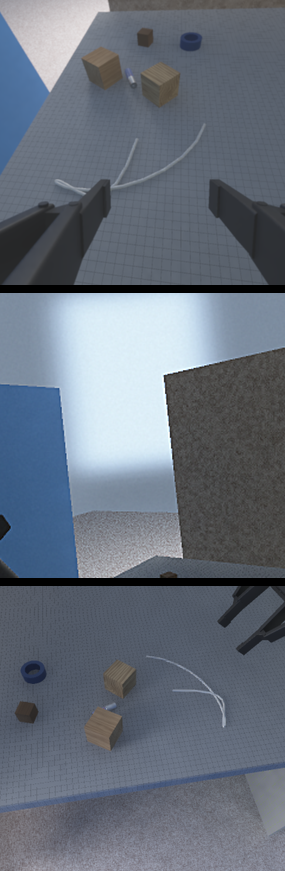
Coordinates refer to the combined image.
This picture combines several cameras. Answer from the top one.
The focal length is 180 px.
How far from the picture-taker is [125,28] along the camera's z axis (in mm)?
511

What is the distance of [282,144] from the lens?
0.263 m

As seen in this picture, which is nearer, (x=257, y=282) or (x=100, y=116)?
(x=257, y=282)

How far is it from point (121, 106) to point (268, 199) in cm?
26.2

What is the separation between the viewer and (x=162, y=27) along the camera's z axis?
50.0 cm

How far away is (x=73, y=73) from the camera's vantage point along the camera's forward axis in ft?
1.327

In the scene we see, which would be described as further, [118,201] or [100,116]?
[100,116]

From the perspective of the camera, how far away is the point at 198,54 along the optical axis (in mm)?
412

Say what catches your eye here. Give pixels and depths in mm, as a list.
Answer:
- cube (102,67): 330 mm
- block (160,84): 288 mm
- battery (131,78): 356 mm

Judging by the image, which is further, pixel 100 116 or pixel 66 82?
pixel 66 82

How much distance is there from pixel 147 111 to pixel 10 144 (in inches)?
25.18

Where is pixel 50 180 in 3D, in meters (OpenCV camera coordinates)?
(-0.130, 0.054, 0.256)

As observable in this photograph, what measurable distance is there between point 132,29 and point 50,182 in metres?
0.453

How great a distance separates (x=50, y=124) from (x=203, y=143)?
26.0cm

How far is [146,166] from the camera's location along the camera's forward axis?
0.258m

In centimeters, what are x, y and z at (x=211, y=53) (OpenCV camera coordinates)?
(15.6, -20.0, 41.1)

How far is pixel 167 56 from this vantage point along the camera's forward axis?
1.366ft

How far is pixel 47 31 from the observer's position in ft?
7.558
